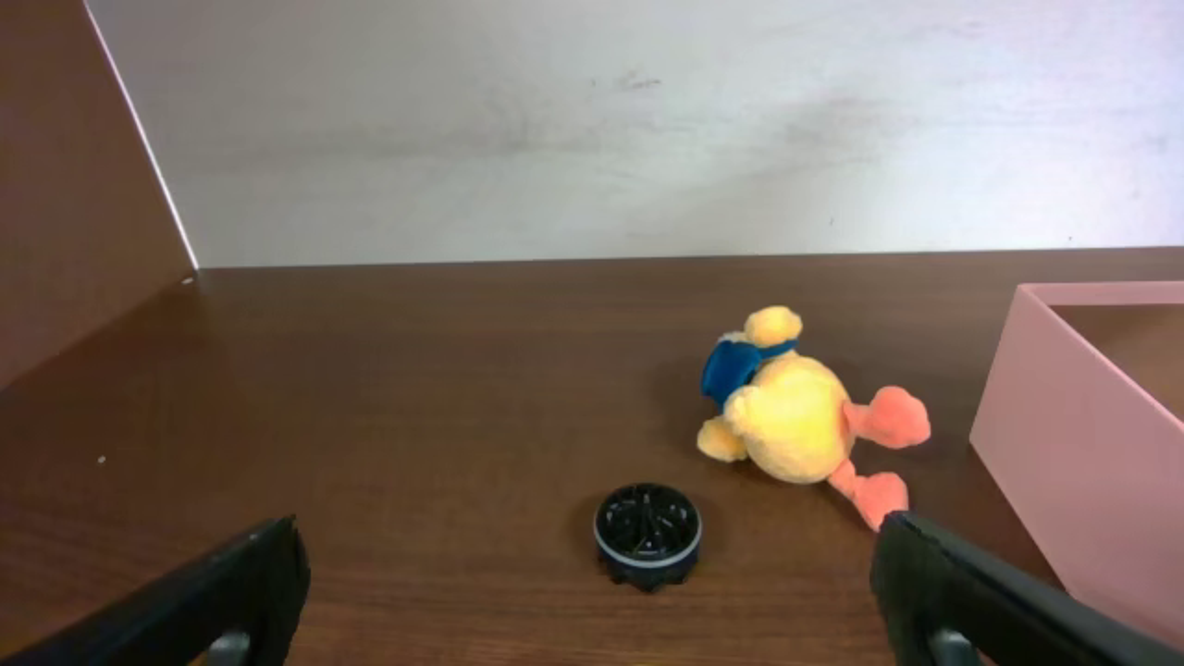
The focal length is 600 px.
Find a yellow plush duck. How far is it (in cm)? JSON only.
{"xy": [790, 422], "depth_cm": 30.5}
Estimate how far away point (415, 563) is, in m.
0.305
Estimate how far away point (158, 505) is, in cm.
35.5
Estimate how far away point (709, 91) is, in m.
0.537
